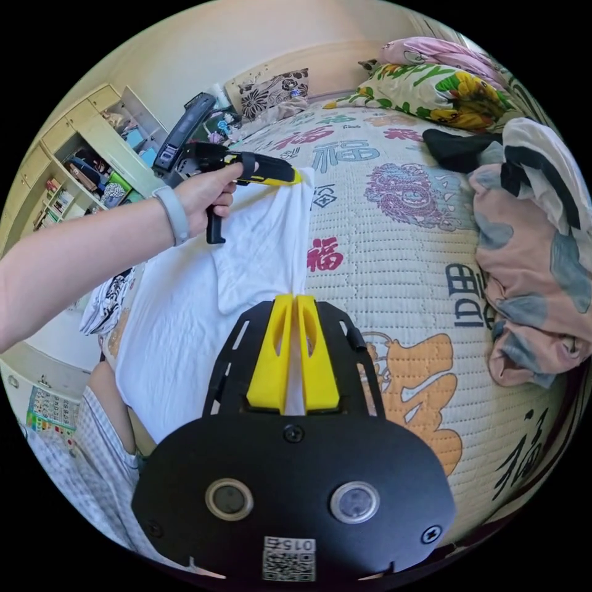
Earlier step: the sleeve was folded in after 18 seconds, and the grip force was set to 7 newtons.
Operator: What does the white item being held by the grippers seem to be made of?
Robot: Fabric
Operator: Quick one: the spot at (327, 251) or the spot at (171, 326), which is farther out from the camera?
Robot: spot at (171, 326)
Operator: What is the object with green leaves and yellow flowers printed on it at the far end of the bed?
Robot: A pillow
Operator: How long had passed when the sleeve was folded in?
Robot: The sleeve was folded in after 18 seconds.
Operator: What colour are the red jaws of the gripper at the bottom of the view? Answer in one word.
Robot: Yellow
